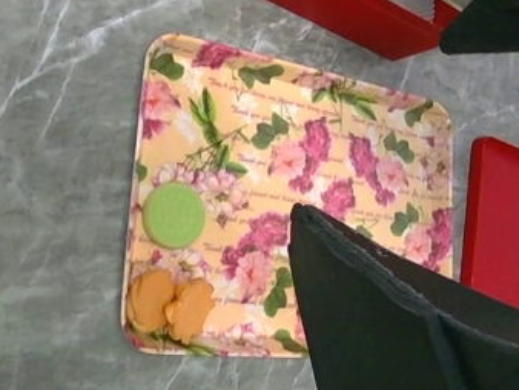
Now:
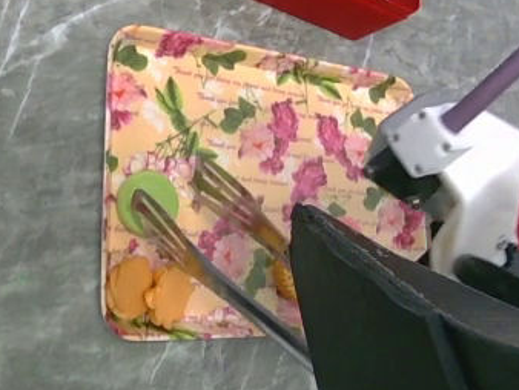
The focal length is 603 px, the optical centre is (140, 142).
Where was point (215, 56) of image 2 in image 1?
[252, 69]
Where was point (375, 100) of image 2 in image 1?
[410, 123]
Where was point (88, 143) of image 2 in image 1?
[118, 150]
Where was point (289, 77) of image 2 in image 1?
[325, 95]
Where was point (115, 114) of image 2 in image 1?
[148, 122]
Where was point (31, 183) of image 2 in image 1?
[59, 187]
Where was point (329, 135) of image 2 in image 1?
[361, 157]
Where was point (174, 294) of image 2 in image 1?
[194, 308]
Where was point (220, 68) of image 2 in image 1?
[256, 82]
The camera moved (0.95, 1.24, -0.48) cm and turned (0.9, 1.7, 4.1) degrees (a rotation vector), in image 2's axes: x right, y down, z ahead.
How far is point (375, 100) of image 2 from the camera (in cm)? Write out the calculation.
In image 1: (410, 123)
Lens distortion: small
Without the rotation = (410, 123) rotated by (-0.9, -1.7, -4.1) degrees = (387, 114)
Parallax in y = 114 - 100 = 14 px
Pixels from centre = 114 - 142 = -28 px
Depth = (focal length · move down - pixels from centre · move ahead) / parallax = (603 · 1.24 - (-28) · (-0.48)) / 14 = (747.72 - 13.44) / 14 = 734.28 / 14 = 52.4 cm
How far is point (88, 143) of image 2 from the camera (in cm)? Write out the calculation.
In image 1: (118, 150)
Lens distortion: small
Without the rotation = (118, 150) rotated by (-0.9, -1.7, -4.1) degrees = (101, 162)
Parallax in y = 162 - 143 = 19 px
Pixels from centre = 162 - 142 = 20 px
Depth = (focal length · move down - pixels from centre · move ahead) / parallax = (603 · 1.24 - 20 · (-0.48)) / 19 = (747.72 - (-9.6)) / 19 = 757.32 / 19 = 39.9 cm
